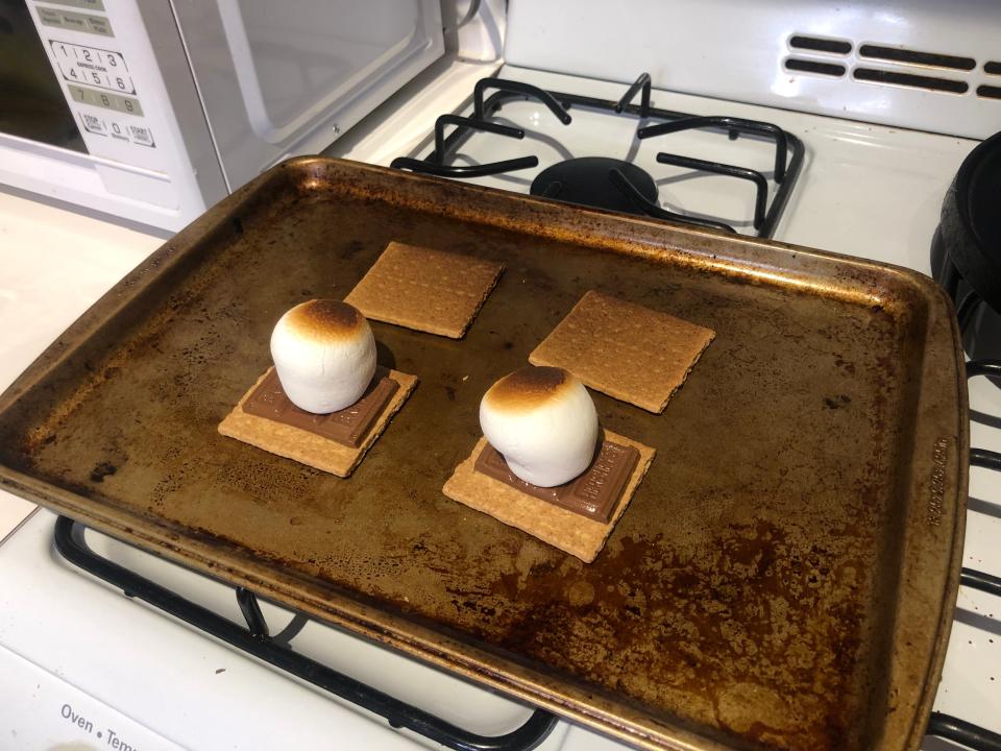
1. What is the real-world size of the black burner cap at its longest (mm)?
68 mm.
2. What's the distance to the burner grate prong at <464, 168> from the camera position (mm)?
619 mm.
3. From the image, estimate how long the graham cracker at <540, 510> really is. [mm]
77 mm.
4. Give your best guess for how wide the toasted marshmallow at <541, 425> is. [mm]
44 mm.
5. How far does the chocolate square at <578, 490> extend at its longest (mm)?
64 mm.
